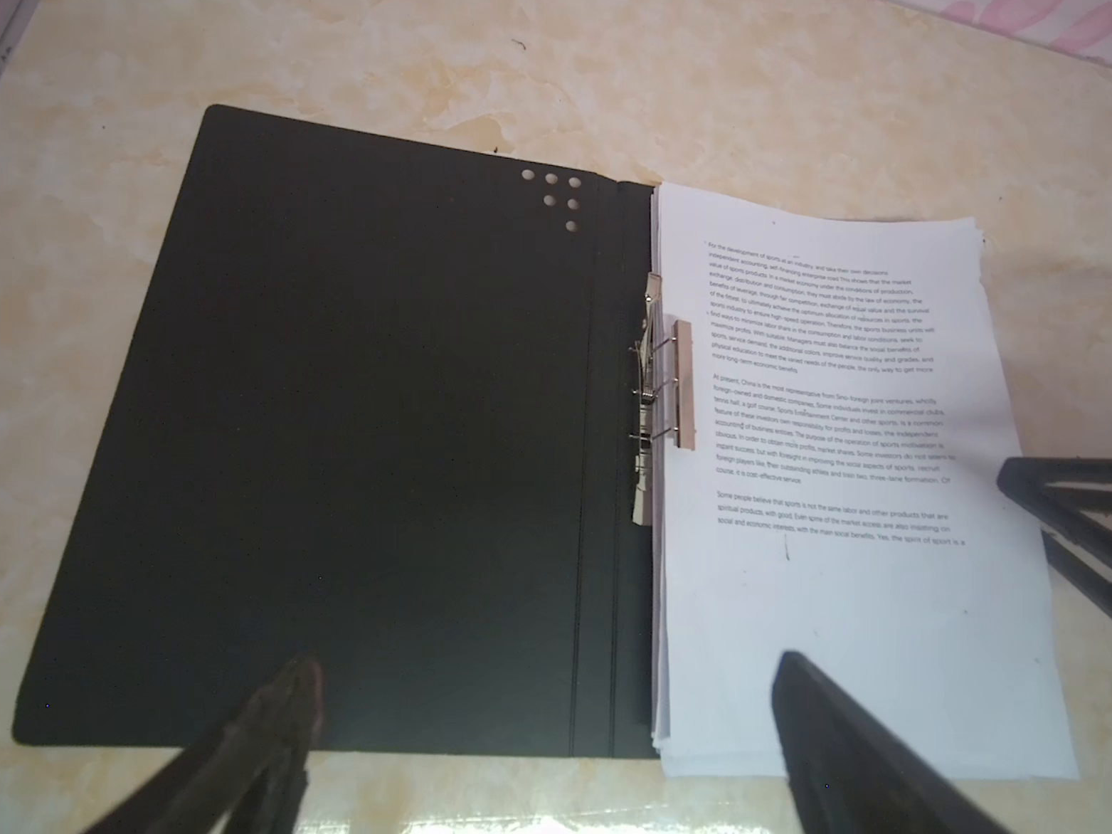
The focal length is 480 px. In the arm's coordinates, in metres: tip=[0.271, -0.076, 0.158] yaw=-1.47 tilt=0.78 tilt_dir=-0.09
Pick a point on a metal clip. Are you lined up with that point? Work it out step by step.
Metal clip: pixel (652, 394)
Going straight down, the gripper lands at: (484, 613)
Error right in the image ≈ 0.091 m
Error up in the image ≈ 0.107 m
Image right, in the arm's axes = (cos(yaw), sin(yaw)) = (cos(-1.47), sin(-1.47)) = (0.101, -0.995)
Image up, in the arm's axes = (-sin(yaw), cos(yaw)) = (0.995, 0.101)
Move = error right × image right + error up × image up = 0.091 × (0.101, -0.995) + 0.107 × (0.995, 0.101) = (0.116, -0.080) m
Target = tip + move = (0.271, -0.076) + (0.116, -0.080) = (0.387, -0.156) m
Distance to move = √(0.116² + (-0.080)²) = 0.141 m
Lined up (within 0.02 m)? 0.141 ≥ 0.02, so no
